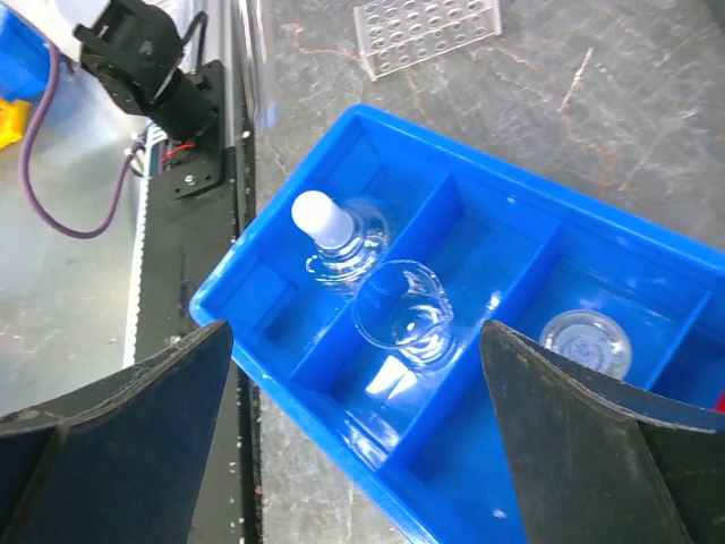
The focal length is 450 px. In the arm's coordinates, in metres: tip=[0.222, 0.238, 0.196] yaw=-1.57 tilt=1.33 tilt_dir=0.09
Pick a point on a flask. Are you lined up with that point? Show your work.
Flask: at (333, 231)
Where the gripper would land if it went straight down: (429, 398)
Error right in the picture: about -0.050 m
Error up in the picture: about 0.106 m
Picture right, in the arm's axes = (cos(yaw), sin(yaw)) = (cos(-1.57), sin(-1.57)) = (0.001, -1.000)
Picture up, in the arm's axes = (-sin(yaw), cos(yaw)) = (1.000, 0.001)
Move = error right * picture right + error up * picture up = -0.050 * (0.001, -1.000) + 0.106 * (1.000, 0.001) = (0.106, 0.050) m
New position = tip + move = (0.222, 0.238) + (0.106, 0.050) = (0.328, 0.288) m
Distance to move = sqrt(0.106^2 + 0.050^2) = 0.117 m
Lined up (within 0.02 m)? 0.117 >= 0.02, so no
